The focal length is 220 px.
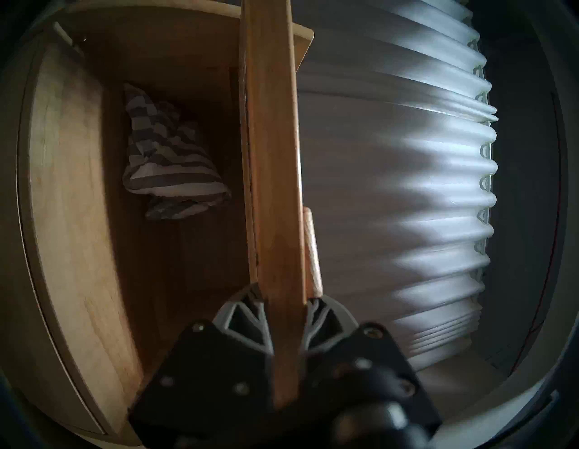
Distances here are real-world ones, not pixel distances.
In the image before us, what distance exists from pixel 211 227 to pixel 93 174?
30.3cm

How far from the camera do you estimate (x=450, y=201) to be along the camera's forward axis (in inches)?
51.34

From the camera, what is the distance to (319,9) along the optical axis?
0.928 meters

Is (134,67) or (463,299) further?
(463,299)

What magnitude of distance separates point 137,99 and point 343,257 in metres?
1.136

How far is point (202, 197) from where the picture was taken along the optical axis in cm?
27.4

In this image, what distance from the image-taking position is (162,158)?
0.249 metres

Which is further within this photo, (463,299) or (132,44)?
(463,299)

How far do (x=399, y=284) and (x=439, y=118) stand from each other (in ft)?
3.439

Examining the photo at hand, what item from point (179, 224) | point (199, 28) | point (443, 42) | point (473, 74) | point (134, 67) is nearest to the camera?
point (199, 28)

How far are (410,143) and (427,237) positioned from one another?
0.589 metres

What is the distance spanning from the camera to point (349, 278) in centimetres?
122.1

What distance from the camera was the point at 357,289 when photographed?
1.238 metres

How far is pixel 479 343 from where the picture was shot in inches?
58.51

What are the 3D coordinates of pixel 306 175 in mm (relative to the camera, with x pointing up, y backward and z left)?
(237, -1096, -101)

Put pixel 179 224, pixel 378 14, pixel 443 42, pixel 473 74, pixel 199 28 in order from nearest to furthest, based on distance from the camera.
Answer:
1. pixel 199 28
2. pixel 179 224
3. pixel 378 14
4. pixel 443 42
5. pixel 473 74

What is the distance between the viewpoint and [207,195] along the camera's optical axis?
0.275 m

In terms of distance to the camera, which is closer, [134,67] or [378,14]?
[134,67]

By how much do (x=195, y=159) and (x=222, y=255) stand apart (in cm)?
26.2

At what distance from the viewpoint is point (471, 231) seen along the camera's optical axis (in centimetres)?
135.7

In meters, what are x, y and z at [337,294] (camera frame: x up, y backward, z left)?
(-0.398, -1.206, -0.285)

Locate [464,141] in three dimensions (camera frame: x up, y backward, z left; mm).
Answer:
(539, -1277, -1182)

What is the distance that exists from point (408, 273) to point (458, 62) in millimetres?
1465
